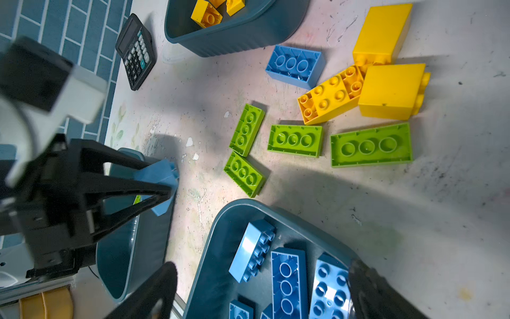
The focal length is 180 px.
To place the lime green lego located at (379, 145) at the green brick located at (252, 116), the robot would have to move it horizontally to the left in the image.
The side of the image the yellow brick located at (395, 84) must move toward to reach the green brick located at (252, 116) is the left.
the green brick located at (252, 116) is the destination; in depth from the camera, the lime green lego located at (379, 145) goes farther
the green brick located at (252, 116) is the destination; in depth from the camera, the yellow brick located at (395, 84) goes farther
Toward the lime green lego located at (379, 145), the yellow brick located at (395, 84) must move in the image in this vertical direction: down.
